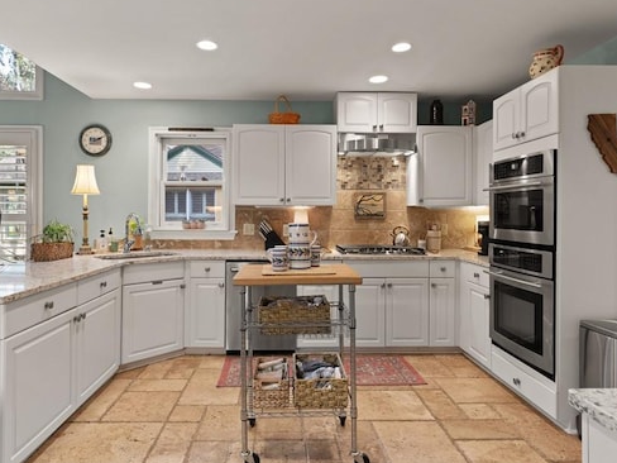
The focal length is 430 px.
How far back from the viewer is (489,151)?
4.03 meters

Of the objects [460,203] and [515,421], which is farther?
[460,203]

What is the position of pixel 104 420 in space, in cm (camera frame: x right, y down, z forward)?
(-125, 115, 261)

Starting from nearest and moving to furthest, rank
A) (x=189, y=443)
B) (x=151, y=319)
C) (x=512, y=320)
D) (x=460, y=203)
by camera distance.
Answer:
(x=189, y=443) < (x=512, y=320) < (x=151, y=319) < (x=460, y=203)

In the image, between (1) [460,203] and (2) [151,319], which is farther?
(1) [460,203]

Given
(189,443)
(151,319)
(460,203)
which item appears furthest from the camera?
(460,203)

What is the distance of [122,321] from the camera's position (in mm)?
3356

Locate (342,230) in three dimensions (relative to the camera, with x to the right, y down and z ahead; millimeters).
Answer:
(343, -7, 4536)

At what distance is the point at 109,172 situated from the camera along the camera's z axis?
441 cm

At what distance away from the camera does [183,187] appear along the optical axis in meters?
4.50

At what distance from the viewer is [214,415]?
270cm

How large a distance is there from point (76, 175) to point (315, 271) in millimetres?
3265

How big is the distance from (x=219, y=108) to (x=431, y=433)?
349 cm

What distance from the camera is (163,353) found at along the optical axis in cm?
368

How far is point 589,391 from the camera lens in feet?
2.72

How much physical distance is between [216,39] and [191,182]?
187cm

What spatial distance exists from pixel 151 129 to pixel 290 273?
301 centimetres

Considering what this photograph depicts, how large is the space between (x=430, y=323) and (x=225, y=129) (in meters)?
2.71

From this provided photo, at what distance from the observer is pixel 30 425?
208cm

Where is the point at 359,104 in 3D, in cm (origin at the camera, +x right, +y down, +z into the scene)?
(48, -120, 411)

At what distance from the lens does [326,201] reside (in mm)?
4193

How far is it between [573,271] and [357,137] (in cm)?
220

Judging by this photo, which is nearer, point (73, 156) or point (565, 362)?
point (565, 362)
